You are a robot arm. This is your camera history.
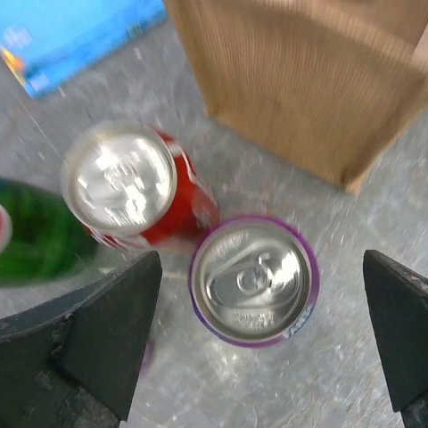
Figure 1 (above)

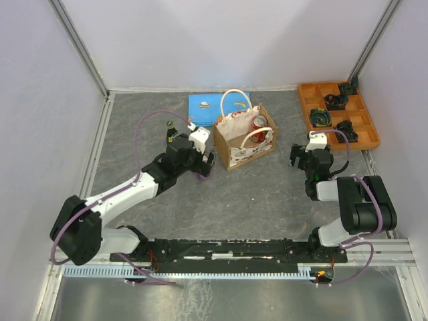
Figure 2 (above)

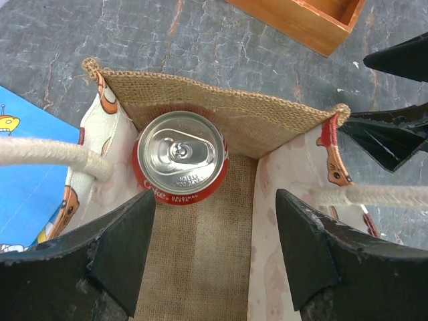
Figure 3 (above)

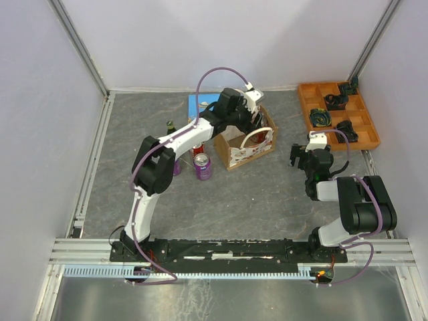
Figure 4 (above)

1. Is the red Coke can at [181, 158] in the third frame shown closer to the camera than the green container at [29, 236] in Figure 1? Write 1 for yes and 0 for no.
1
